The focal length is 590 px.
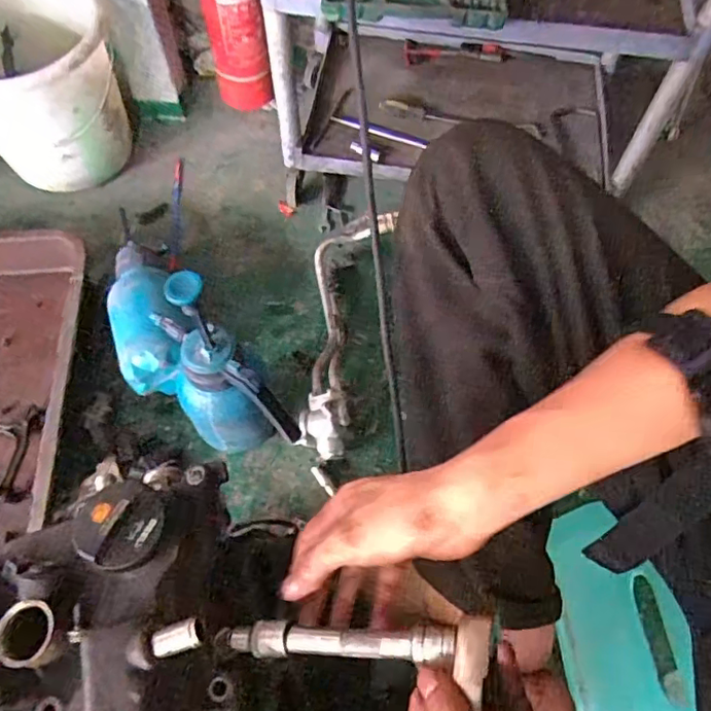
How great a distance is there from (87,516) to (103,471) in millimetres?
676

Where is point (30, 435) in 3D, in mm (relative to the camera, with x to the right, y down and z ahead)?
(-545, 134, 1043)

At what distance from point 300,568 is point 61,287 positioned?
1.030 metres

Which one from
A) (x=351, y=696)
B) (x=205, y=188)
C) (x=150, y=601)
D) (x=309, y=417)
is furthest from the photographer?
(x=205, y=188)

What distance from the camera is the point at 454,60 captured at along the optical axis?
1.485 meters

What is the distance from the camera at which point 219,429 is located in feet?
3.013

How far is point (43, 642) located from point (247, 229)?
106.4 cm

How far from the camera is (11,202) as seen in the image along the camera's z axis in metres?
1.337

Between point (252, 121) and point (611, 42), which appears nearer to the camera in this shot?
point (611, 42)

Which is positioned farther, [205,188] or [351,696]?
[205,188]

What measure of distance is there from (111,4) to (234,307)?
2.040ft

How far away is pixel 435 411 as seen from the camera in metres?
0.503

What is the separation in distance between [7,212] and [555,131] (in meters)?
1.285

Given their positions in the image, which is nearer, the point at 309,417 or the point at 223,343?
the point at 223,343

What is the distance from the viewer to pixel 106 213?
4.506 ft

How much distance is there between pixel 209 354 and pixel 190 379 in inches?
1.96

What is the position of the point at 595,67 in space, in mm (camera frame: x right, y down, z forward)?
(649, -777, 1527)

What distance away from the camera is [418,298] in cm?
50.7

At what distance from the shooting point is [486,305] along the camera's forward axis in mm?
444

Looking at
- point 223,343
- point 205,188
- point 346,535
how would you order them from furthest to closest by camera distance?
point 205,188 → point 223,343 → point 346,535

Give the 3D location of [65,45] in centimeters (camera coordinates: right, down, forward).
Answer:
(-60.8, -65.6, 128.1)

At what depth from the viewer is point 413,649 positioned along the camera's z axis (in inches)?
13.80

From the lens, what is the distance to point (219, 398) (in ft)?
2.842
